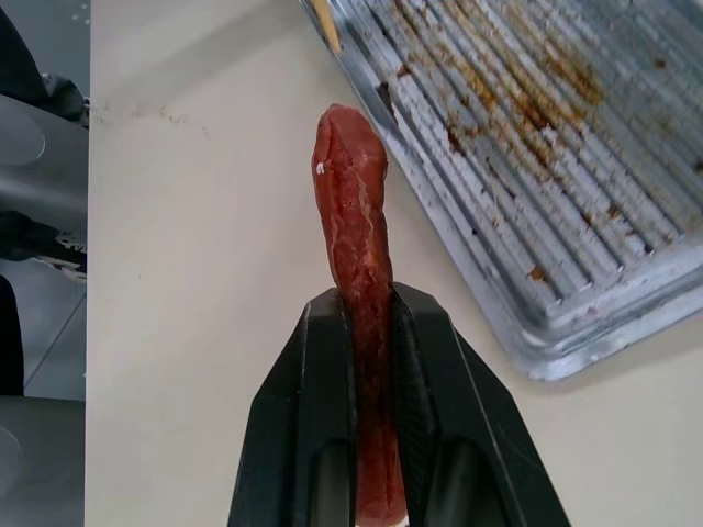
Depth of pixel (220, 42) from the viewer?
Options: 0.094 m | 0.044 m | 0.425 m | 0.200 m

0.200 m

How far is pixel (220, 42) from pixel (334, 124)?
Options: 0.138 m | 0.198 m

0.138 m

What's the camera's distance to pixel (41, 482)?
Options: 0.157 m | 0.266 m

0.266 m

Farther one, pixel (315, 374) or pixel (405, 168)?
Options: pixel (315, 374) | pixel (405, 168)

pixel (405, 168)

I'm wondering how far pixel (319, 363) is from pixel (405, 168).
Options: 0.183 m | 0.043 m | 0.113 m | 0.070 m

0.113 m

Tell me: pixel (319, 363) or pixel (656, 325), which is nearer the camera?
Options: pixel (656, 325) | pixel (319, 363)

pixel (319, 363)

